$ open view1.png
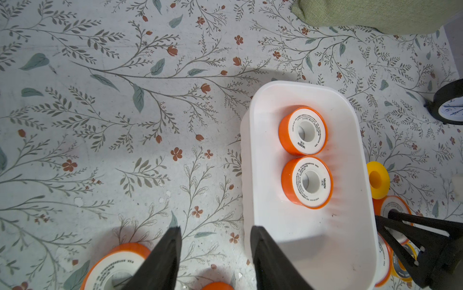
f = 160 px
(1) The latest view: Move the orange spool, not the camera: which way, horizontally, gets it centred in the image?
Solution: left
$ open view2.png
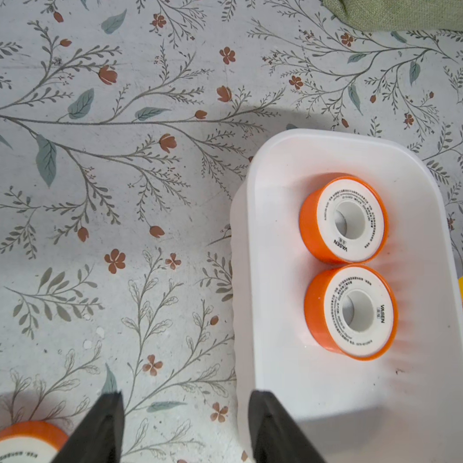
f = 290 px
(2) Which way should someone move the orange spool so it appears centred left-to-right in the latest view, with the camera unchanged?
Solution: left
